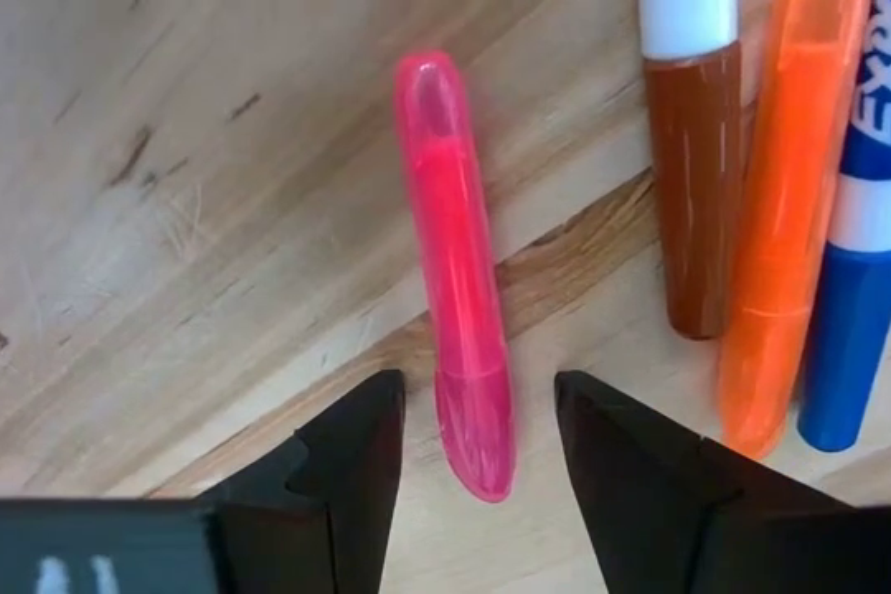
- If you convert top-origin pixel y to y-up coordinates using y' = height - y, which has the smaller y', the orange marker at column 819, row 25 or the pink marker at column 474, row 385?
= the pink marker
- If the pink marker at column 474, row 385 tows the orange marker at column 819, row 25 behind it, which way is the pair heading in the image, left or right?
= left
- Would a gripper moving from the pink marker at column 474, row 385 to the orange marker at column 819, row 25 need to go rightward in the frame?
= yes
